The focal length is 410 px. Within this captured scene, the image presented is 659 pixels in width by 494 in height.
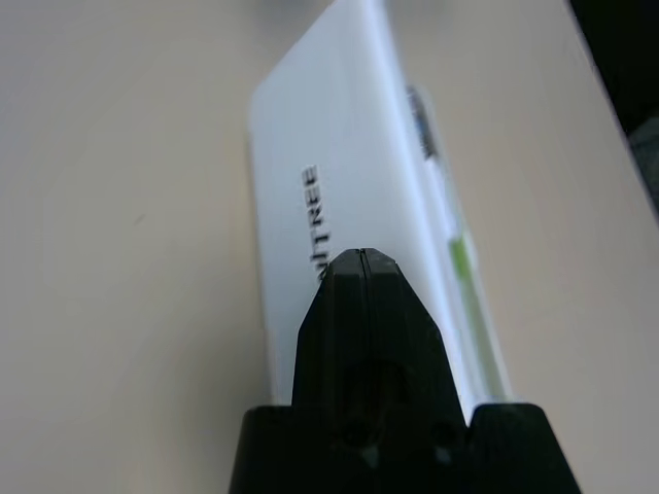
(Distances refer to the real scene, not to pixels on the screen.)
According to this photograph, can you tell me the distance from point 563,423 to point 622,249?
0.084m

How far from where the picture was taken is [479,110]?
0.218 meters

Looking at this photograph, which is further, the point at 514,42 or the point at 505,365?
the point at 514,42

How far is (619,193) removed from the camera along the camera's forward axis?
194mm

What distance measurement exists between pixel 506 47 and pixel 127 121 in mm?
205

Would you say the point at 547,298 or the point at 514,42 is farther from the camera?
the point at 514,42

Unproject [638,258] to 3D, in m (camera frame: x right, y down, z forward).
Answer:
(0.139, 0.004, 0.182)

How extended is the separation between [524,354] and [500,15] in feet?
0.644

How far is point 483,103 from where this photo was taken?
21.9cm

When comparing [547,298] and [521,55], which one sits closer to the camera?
[547,298]

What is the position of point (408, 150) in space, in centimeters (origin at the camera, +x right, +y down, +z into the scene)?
(2.3, -2.9, 12.2)

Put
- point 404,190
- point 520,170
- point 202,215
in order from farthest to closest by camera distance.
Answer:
1. point 520,170
2. point 202,215
3. point 404,190

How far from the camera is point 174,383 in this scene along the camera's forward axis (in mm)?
135

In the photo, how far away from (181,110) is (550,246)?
177 mm

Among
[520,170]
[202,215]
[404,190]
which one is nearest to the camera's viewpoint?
[404,190]

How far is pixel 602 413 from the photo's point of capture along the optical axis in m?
0.162

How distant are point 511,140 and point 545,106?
0.029m

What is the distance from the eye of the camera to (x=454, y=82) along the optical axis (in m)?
0.226

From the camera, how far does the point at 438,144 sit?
0.677ft

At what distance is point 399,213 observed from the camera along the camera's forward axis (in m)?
0.118

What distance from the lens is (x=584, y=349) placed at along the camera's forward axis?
17.1cm

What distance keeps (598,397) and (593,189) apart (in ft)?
0.317

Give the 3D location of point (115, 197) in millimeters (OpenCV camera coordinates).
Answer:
(-82, -20, 154)
